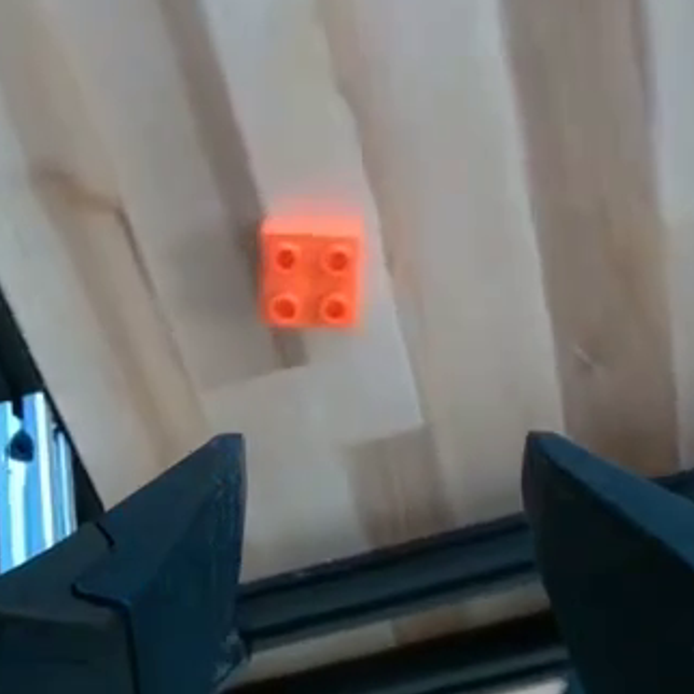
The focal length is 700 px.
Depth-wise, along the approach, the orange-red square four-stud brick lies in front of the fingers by 12.1 centimetres.
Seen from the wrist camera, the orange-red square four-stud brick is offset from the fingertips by 1.5 centimetres left.
